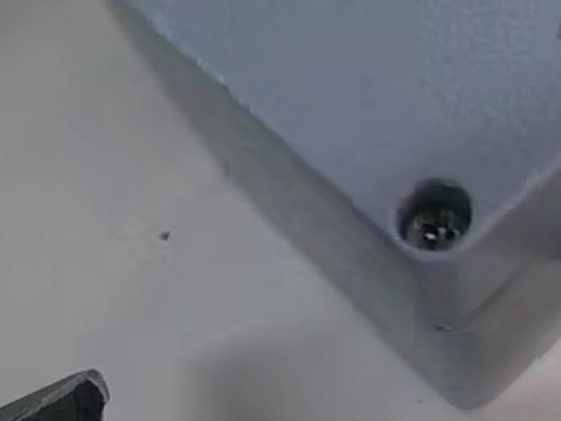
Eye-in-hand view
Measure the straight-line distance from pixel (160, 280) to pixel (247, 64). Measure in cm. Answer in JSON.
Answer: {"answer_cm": 6.0}
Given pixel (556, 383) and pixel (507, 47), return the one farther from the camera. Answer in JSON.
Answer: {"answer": "pixel (556, 383)"}
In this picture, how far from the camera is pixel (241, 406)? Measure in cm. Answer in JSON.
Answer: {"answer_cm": 11.8}
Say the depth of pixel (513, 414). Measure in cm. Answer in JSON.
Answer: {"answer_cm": 11.1}
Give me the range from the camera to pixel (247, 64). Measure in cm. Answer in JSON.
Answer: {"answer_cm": 8.3}
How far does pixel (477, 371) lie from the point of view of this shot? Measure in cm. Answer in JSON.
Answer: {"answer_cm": 9.5}
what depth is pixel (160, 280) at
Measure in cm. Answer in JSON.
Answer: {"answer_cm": 13.3}
